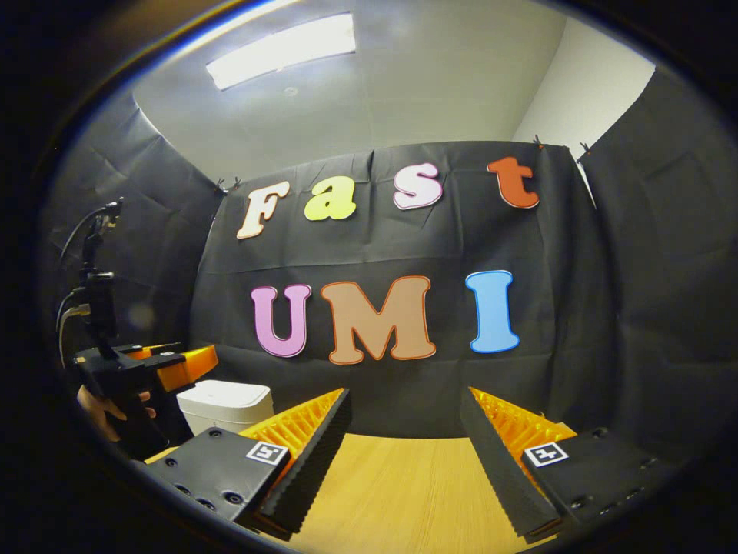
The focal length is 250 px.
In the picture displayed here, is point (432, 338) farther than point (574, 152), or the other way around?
point (574, 152)

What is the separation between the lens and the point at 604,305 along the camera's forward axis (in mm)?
563

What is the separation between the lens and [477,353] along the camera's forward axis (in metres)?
0.664

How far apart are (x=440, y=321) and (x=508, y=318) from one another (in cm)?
21.1

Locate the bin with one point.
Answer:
(225, 403)

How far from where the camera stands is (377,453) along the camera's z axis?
0.589 meters

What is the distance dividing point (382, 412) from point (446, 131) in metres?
2.755

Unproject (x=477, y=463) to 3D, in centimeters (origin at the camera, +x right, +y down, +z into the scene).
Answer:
(27.3, 56.8, 45.5)

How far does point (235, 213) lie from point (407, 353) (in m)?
1.176

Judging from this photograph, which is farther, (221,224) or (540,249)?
(221,224)

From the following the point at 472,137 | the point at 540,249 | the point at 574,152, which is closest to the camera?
the point at 540,249

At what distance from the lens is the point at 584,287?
60.2 cm

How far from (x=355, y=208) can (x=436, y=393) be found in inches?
31.04

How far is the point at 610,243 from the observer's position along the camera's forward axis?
600mm

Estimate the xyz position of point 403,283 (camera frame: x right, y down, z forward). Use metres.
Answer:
(0.107, 0.021, 0.769)

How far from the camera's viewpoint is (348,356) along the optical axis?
76.2 cm

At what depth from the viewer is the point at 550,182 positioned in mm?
736

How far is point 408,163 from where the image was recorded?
963 mm
